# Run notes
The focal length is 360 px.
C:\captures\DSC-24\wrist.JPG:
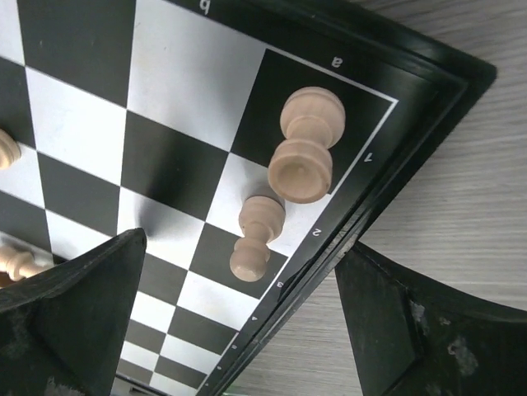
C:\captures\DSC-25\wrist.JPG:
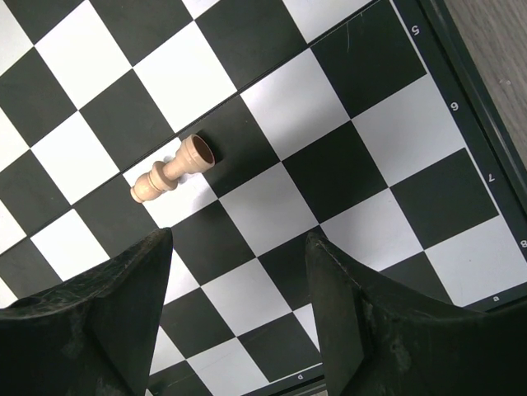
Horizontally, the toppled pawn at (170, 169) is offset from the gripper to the left.
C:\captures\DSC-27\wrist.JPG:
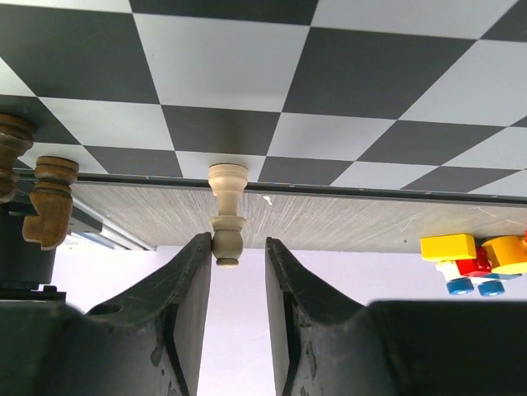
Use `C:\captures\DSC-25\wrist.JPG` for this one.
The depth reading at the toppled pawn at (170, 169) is 6.4 inches.
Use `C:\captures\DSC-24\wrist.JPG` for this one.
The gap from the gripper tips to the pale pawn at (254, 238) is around 1.3 inches.
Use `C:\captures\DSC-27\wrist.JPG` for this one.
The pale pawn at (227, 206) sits 0.6 inches from the gripper's fingertips.
